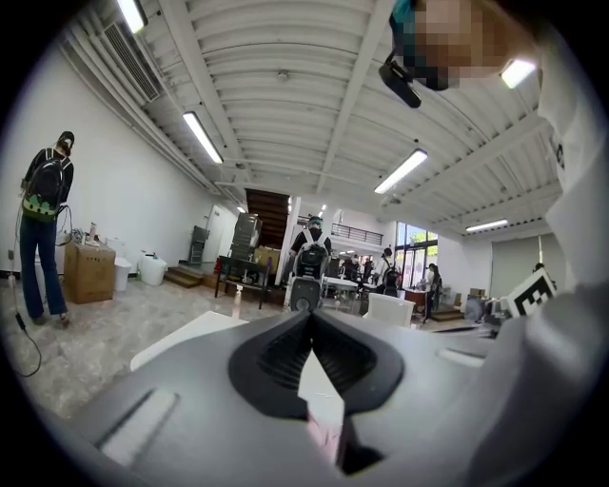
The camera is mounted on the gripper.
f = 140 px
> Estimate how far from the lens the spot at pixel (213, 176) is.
About 3.32 m
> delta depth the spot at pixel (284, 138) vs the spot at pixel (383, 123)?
About 0.62 m
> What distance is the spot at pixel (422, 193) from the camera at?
About 2.26 m
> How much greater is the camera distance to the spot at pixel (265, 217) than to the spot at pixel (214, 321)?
About 3.48 m
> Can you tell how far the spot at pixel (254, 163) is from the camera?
About 2.73 m
